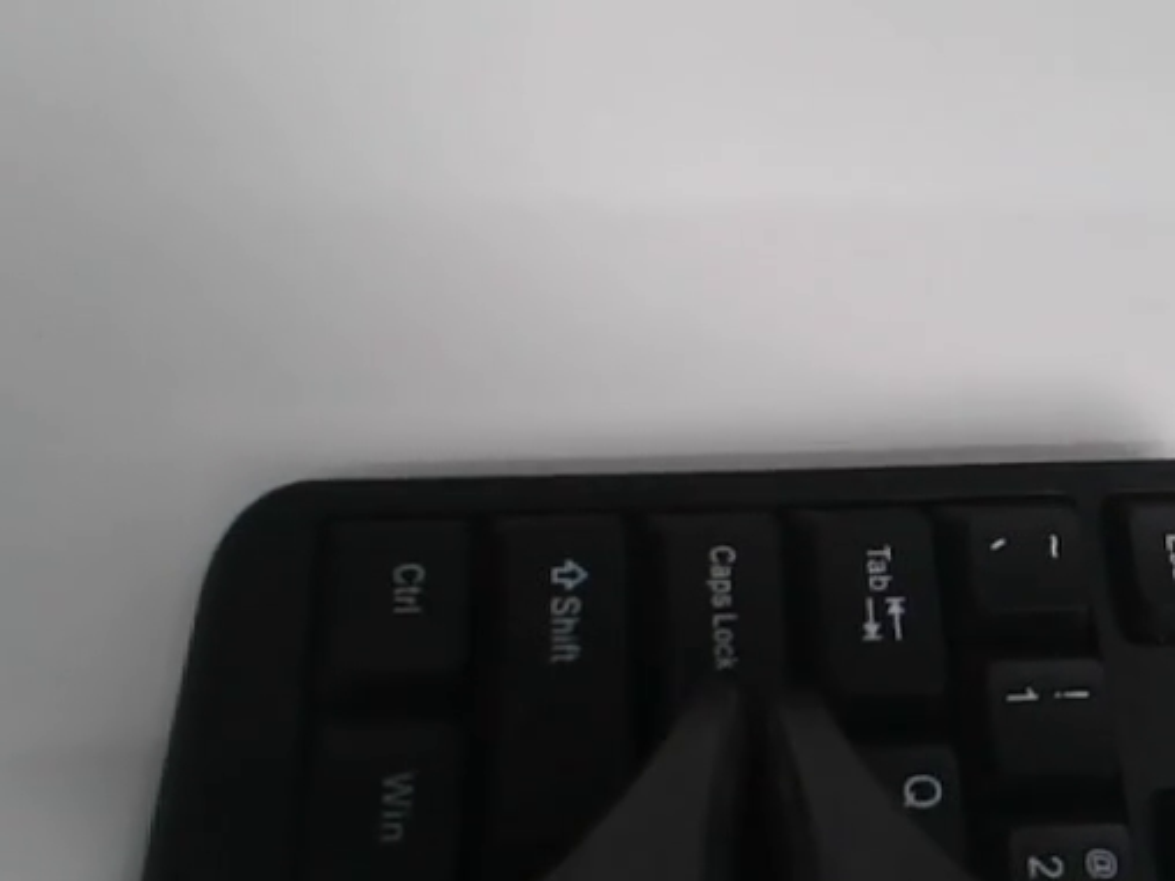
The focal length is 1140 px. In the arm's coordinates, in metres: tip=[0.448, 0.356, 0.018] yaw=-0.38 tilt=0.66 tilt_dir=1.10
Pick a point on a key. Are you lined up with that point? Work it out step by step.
Key: pixel (870, 560)
Where the gripper would land, going straight down: (727, 832)
Gap right in the picture ≈ 0.015 m
Gap up in the picture ≈ 0.032 m
Picture right, in the arm's axes = (cos(yaw), sin(yaw)) = (cos(-0.38), sin(-0.38)) = (0.929, -0.371)
Picture up, in the arm's axes = (-sin(yaw), cos(yaw)) = (0.371, 0.929)
Move = gap right × picture right + gap up × picture up = 0.015 × (0.929, -0.371) + 0.032 × (0.371, 0.929) = (0.026, 0.024) m
Target = tip + move = (0.448, 0.356) + (0.026, 0.024) = (0.474, 0.380) m
Distance to move = √(0.026² + 0.024²) = 0.035 m
Lined up (within 0.02 m)? 0.035 ≥ 0.02, so no
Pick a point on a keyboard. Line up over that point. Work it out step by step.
Keyboard: pixel (1072, 657)
Where the gripper would land, going straight down: (727, 832)
Gap right in the picture ≈ 0.039 m
Gap up in the picture ≈ 0.020 m
Picture right, in the arm's axes = (cos(yaw), sin(yaw)) = (cos(-0.38), sin(-0.38)) = (0.929, -0.371)
Picture up, in the arm's axes = (-sin(yaw), cos(yaw)) = (0.371, 0.929)
Move = gap right × picture right + gap up × picture up = 0.039 × (0.929, -0.371) + 0.020 × (0.371, 0.929) = (0.044, 0.004) m
Target = tip + move = (0.448, 0.356) + (0.044, 0.004) = (0.492, 0.360) m
Distance to move = √(0.044² + 0.004²) = 0.044 m
Lined up before the move (within 0.02 m)? 0.044 ≥ 0.02, so no
